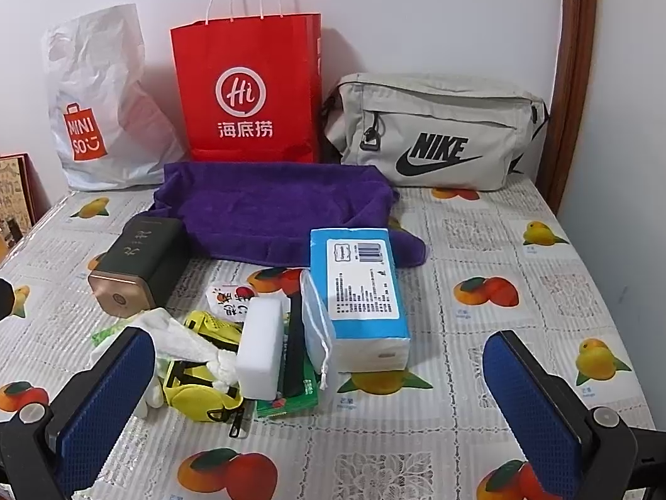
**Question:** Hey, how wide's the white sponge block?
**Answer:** 1.5 inches

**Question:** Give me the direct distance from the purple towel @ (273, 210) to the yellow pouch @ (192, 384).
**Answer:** 12.7 inches

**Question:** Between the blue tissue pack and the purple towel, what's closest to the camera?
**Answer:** the blue tissue pack

